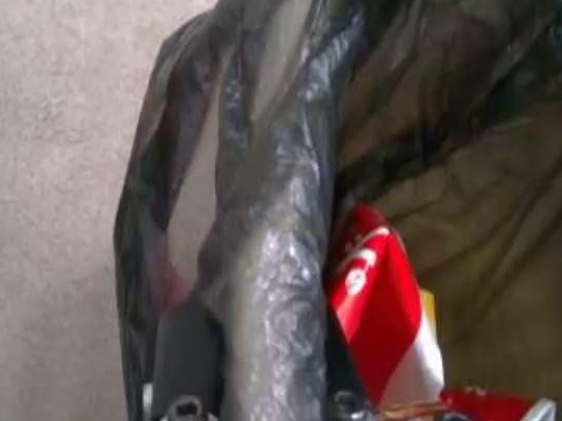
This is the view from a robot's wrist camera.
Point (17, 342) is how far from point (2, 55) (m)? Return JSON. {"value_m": 0.189}
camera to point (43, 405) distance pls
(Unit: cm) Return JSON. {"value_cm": 33.4}
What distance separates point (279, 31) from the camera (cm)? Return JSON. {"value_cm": 15.4}
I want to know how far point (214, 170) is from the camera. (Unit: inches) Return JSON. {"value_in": 6.1}
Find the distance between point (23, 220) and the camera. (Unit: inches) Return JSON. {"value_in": 14.6}
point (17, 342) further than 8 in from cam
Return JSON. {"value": true}
